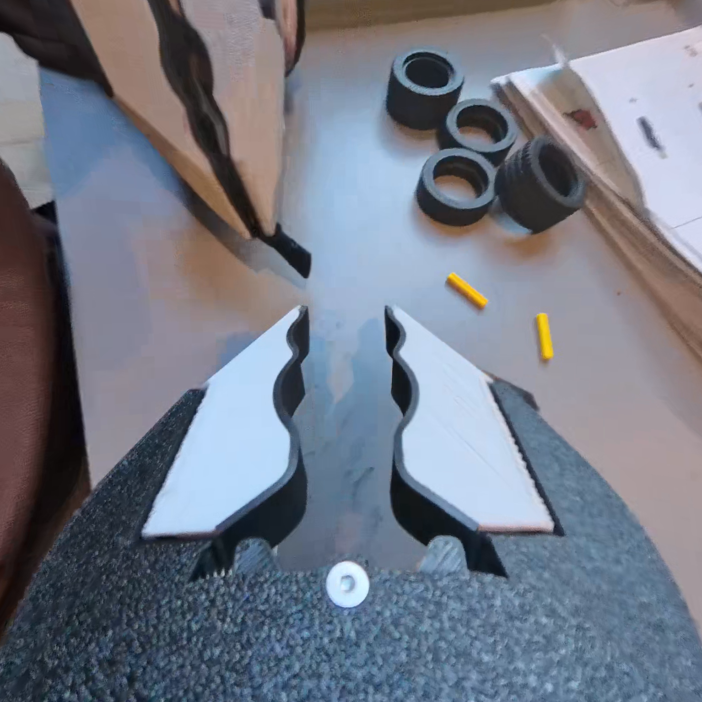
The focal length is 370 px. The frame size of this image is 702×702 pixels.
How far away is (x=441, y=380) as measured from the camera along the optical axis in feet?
0.32

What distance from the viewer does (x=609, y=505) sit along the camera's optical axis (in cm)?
6.7

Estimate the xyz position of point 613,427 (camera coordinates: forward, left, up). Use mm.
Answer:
(171, -122, -36)

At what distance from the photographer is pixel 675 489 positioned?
16.3 centimetres

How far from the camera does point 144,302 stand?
0.583 ft

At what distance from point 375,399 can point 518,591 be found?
119 mm

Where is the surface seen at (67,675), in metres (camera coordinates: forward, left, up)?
(0.043, 0.033, -0.038)

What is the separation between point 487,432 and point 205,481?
5.9cm

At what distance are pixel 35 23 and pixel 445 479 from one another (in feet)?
1.02

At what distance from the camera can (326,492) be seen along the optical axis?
0.15m

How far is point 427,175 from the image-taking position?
19.6 centimetres

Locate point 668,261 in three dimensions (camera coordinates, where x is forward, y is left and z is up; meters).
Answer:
(0.181, -0.156, 0.044)

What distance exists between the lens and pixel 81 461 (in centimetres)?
17.2

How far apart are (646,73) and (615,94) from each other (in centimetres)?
4.3

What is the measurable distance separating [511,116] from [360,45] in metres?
0.12

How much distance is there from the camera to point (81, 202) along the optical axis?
19.4 centimetres

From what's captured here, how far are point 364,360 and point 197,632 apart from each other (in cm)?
13.4

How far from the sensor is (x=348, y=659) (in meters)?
0.04
